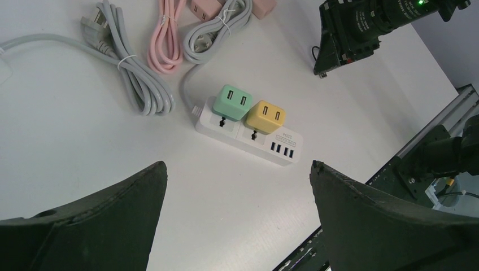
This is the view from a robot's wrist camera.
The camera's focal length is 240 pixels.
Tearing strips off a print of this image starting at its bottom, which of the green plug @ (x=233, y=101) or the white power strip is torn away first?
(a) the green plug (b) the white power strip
b
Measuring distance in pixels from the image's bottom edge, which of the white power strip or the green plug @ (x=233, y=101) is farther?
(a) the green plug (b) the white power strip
a
